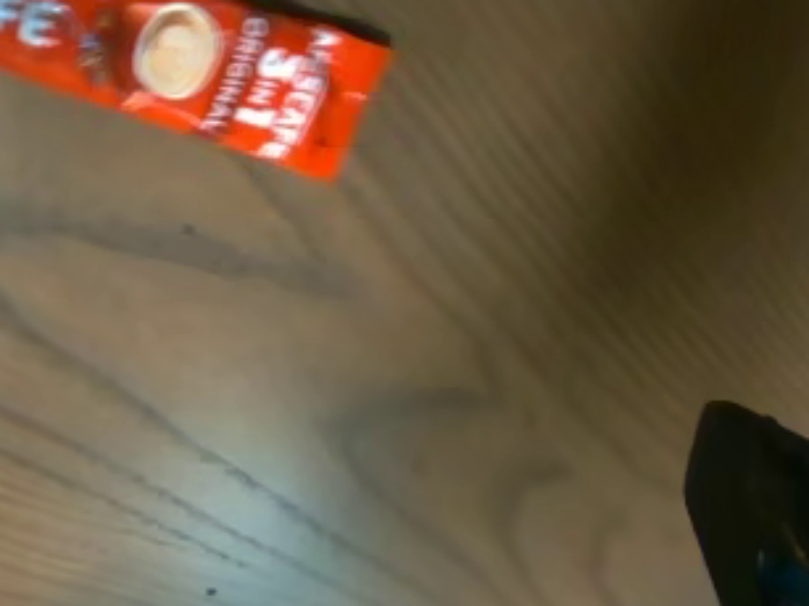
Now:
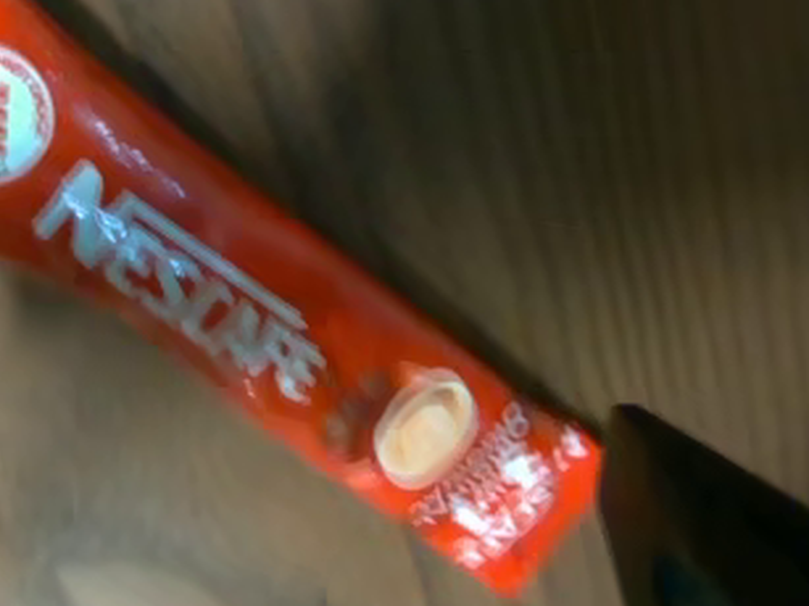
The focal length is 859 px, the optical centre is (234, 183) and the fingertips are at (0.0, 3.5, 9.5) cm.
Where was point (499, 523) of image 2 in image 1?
[280, 113]
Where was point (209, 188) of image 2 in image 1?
out of view
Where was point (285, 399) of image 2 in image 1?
[28, 45]
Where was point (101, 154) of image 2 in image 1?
out of view
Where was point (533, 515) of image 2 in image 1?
[310, 100]
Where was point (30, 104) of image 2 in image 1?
out of view
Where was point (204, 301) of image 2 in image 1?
out of view
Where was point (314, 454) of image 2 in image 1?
[81, 89]
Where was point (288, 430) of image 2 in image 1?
[46, 73]
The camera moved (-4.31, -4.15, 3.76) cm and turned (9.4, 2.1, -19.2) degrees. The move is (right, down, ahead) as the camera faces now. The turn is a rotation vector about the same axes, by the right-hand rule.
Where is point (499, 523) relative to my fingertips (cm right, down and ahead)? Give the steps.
In image 1: (280, 113)
Lens distortion: small
With the camera's turn undone = (280, 113) rotated by (-9.4, -2.1, 19.2) degrees = (246, 265)
Disparity in y = 265 - 523 = -258 px
Pixels from centre = 265 - 183 = 82 px
Depth = (focal length × move down - pixels from centre × move ahead) / disparity = (859 × (-4.15) - 82 × 3.76) / (-258) = (-3564.85 - 308.32) / (-258) = -3873.17 / (-258) = 15.0 cm
Right of the camera = (x - centre x) × depth / focal length = (499 - 234) × 15.0 / 859 = 4.6 cm
Down from the camera = (y - centre y) × depth / focal length = (523 - 183) × 15.0 / 859 = 5.9 cm
From the fingertips = (right, down, depth) - fingertips = (4.6, 5.9, 15.0) - (0.0, 3.5, 9.5) = (4.6, 2.4, 5.5) cm
Would closing now pinch that exact spot? no
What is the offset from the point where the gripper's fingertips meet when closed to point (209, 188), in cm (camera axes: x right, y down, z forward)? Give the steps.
In image 1: out of view, so can't triangulate
Depth ≈ 10.8 cm
Right of the camera = (x - centre x) × depth / focal length = (209 - 234) × 10.8 / 859 = -0.3 cm
Down from the camera = (y - centre y) × depth / focal length = (188 - 183) × 10.8 / 859 = 0.1 cm
From the fingertips = (right, down, depth) - fingertips = (-0.3, 0.1, 10.8) - (0.0, 3.5, 9.5) = (-0.3, -3.4, 1.3) cm
Would closing now pinch that exact spot? no
